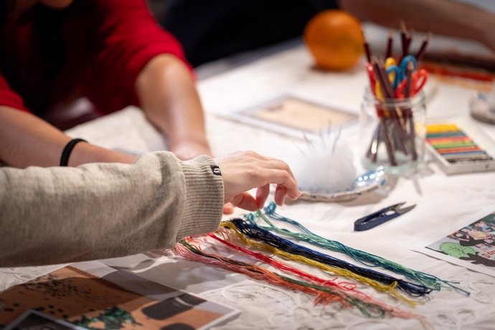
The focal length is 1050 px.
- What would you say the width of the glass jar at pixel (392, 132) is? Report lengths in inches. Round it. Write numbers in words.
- Four inches
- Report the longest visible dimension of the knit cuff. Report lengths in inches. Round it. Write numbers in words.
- Three inches
